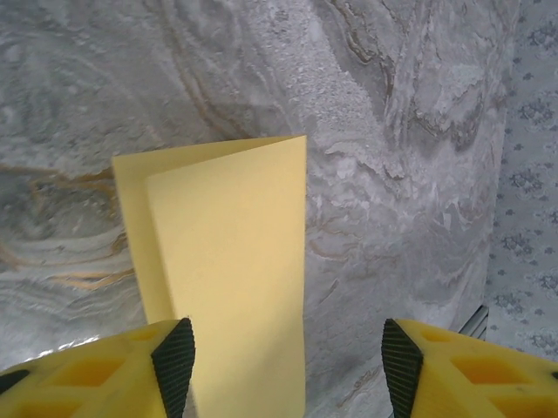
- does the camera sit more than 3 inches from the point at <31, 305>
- yes
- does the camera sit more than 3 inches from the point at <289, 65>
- yes
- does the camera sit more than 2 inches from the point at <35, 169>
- yes
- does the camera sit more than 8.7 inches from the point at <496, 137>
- yes
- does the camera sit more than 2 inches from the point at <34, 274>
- yes
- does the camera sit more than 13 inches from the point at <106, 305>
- no
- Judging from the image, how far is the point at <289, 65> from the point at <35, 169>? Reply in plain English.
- Roughly 5.3 inches.
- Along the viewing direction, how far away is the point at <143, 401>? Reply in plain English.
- 2.5 inches or so.
